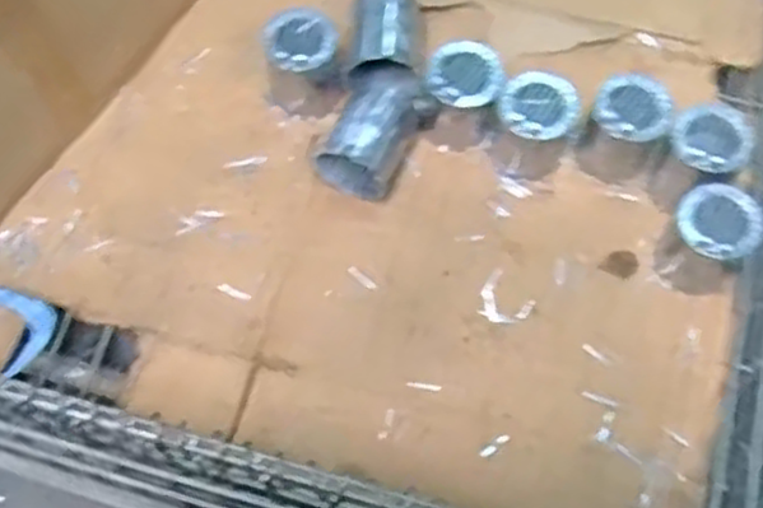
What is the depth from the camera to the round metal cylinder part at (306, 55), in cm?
112.1
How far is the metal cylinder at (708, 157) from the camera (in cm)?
106.7
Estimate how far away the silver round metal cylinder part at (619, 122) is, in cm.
108.8
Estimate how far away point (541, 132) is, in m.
1.041
